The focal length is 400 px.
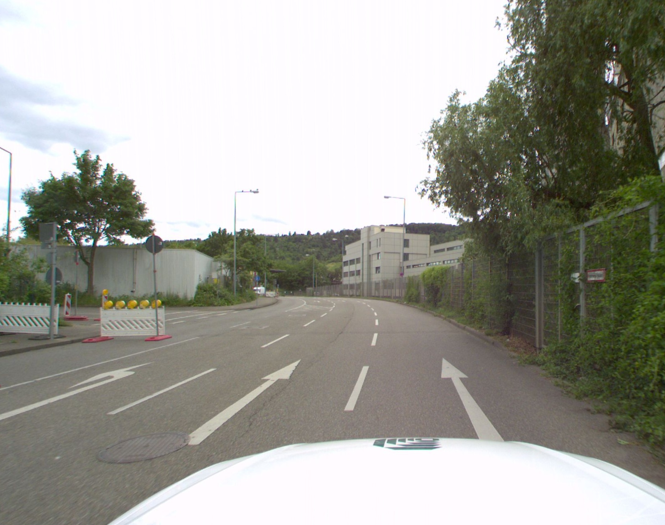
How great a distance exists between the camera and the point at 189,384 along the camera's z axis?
6.94 meters

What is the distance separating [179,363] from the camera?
8.93m

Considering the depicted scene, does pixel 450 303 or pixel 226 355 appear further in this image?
pixel 450 303

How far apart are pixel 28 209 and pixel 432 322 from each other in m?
29.4

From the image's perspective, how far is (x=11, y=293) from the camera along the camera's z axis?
16.4 metres

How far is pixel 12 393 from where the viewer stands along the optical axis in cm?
702

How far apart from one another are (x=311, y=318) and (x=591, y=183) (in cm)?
1615

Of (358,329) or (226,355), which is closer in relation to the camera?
(226,355)

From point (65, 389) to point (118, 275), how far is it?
3154 cm

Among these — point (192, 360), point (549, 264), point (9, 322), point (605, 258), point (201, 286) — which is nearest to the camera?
point (605, 258)

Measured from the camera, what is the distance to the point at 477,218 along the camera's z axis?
429 inches

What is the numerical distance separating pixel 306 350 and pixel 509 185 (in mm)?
6188

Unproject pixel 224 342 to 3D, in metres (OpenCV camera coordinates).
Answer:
(-3.08, 2.39, 12.73)

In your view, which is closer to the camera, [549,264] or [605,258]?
[605,258]

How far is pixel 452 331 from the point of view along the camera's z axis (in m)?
13.5

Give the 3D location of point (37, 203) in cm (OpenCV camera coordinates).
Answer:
(-1981, -389, 3211)

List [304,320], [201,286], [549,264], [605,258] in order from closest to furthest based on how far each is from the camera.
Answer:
[605,258], [549,264], [304,320], [201,286]

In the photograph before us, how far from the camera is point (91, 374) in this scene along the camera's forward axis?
329 inches

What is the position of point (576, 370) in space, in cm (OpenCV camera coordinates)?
(420, 182, 621)

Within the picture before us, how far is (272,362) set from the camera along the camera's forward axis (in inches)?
346

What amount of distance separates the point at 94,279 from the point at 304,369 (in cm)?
3323

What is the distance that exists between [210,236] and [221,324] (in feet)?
184

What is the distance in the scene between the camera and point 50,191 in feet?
104
